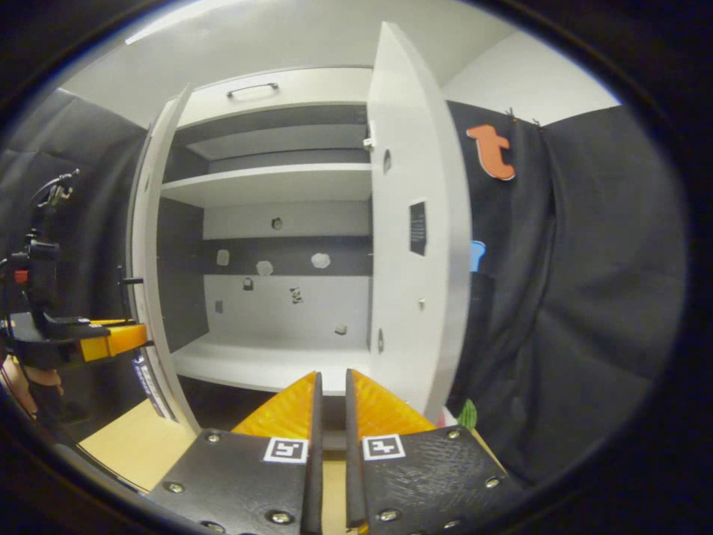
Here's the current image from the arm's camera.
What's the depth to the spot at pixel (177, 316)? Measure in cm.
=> Roughly 49.6cm from the viewpoint.
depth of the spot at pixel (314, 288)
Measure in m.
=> About 0.655m.
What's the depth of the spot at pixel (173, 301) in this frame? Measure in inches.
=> Its depth is about 19.1in.
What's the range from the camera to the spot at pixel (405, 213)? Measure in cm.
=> Close to 19.3cm.
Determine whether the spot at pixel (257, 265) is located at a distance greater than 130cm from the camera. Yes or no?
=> no
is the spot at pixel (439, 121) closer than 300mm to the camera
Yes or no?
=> yes
